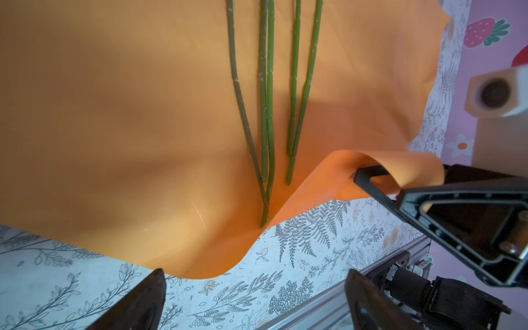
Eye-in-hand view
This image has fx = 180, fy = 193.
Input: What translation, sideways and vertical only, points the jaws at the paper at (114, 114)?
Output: Left: 8.7cm; up: 6.6cm
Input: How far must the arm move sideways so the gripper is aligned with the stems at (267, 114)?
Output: Right: 1.2cm
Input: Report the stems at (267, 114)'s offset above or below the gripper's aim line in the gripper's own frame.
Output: Up: 5.5cm
